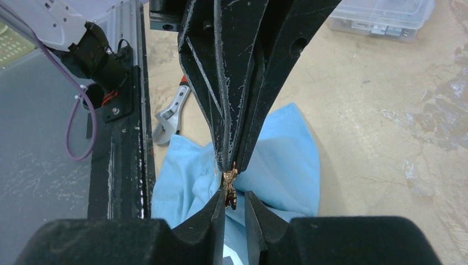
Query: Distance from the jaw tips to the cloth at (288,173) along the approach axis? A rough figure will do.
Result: About 4 in.
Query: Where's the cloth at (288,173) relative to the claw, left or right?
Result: Right.
